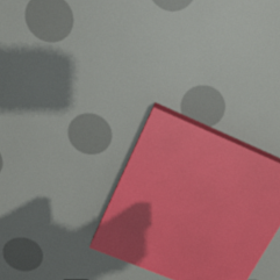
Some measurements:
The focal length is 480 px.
1. Compute the depth of the spot at pixel (205, 80) in camera coordinates. Report lengths in mm. A rough figure will do.
215
2. Compute the depth of the tile at pixel (196, 203) in camera coordinates. Report lengths in mm. A rough figure will do.
227
3. Compute the depth of the spot at pixel (0, 257) in camera coordinates. Report lengths in mm. A rough figure will do.
258
